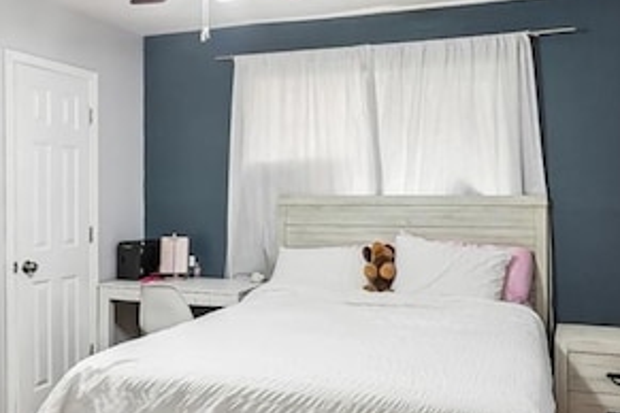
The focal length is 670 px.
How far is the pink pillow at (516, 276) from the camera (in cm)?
348.0
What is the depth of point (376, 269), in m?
3.535
